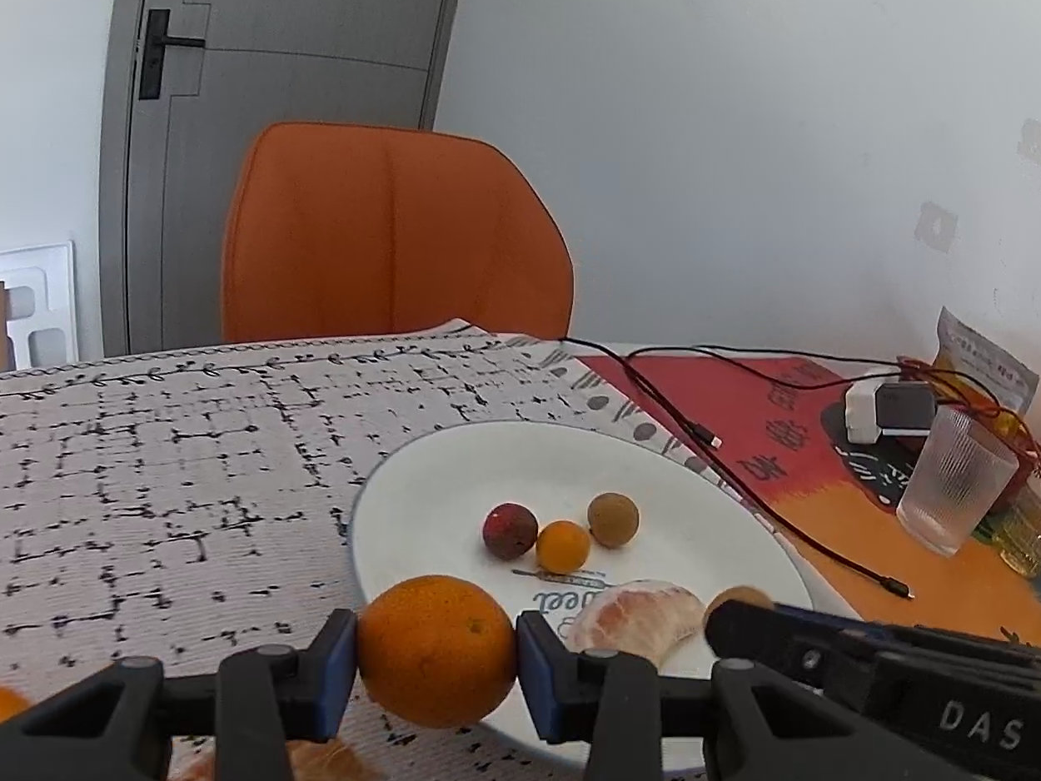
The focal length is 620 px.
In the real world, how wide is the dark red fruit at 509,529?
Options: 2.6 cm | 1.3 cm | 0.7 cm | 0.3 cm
2.6 cm
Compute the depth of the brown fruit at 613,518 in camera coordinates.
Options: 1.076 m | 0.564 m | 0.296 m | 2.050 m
0.296 m
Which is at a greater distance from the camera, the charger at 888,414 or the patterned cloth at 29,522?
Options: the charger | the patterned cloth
the charger
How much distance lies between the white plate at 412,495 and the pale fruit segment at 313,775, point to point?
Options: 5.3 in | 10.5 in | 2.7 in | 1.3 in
5.3 in
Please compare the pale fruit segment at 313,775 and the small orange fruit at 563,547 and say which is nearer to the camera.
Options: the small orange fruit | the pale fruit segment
the pale fruit segment
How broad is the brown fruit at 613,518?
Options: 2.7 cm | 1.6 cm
2.7 cm
